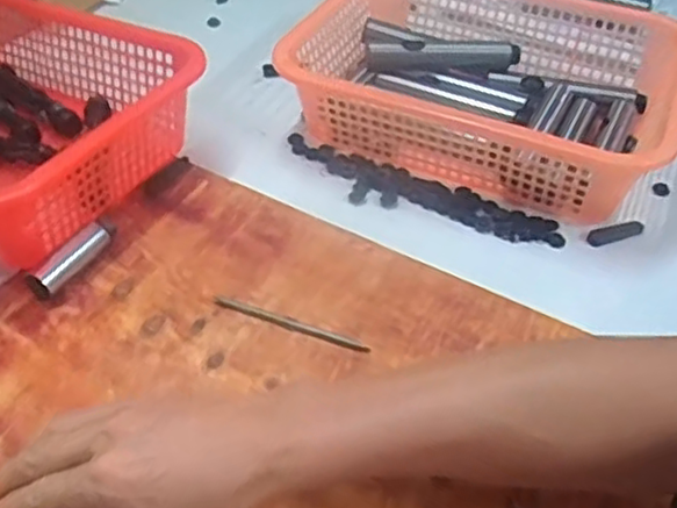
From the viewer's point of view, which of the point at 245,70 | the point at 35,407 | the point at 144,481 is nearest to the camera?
the point at 144,481

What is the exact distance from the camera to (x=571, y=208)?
63.2cm

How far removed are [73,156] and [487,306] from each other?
1.036ft

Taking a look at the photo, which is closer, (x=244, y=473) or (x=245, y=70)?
(x=244, y=473)

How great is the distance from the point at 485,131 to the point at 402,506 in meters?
0.294

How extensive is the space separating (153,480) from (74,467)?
4.3 centimetres

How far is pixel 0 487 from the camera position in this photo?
0.429m

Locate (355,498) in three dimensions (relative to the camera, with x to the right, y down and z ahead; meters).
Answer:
(0.010, 0.139, 0.451)

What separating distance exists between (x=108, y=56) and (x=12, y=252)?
22.5cm

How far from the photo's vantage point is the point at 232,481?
392mm

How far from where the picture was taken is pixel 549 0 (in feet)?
2.417

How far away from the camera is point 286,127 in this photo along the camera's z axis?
2.384 feet

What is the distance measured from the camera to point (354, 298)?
55.8cm

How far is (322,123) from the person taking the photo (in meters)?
0.690

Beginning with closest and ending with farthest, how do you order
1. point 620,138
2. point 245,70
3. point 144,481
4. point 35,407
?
point 144,481, point 35,407, point 620,138, point 245,70

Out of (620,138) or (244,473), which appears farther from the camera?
(620,138)

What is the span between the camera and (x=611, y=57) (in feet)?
2.527

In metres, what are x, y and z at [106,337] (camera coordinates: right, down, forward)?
(-0.159, 0.057, 0.531)

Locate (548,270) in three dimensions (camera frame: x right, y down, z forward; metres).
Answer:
(0.168, 0.012, 0.620)

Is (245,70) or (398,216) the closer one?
(398,216)

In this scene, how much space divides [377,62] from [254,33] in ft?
0.677

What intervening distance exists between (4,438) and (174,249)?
18.2 cm

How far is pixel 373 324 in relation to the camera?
541 millimetres
